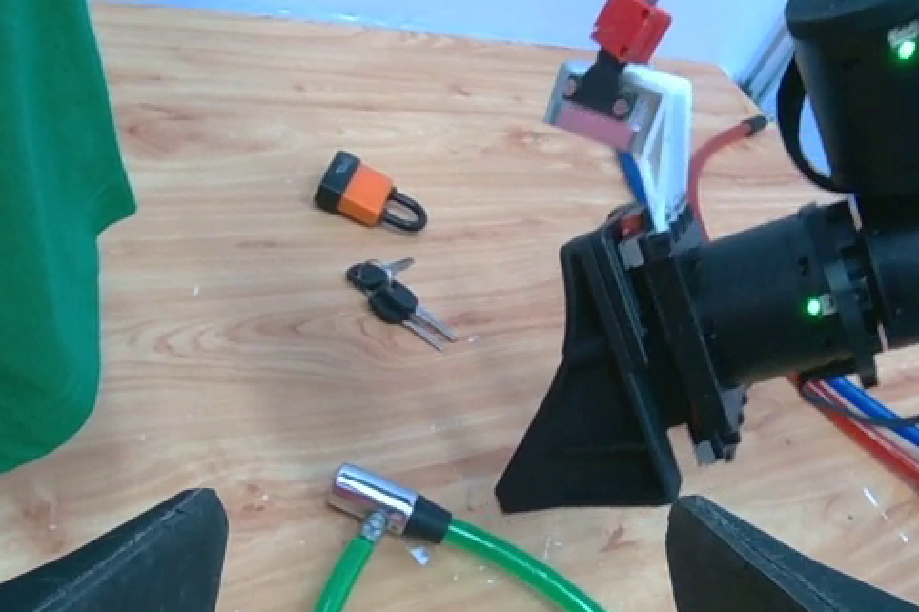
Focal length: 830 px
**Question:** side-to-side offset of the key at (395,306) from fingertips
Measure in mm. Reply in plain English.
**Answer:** Roughly 32 mm left.

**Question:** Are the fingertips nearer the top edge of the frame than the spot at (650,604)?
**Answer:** Yes.

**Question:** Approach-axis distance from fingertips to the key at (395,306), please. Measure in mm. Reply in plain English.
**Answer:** About 275 mm.

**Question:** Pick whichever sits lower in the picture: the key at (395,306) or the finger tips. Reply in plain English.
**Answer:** In the picture, the finger tips appear lower than the key at (395,306).

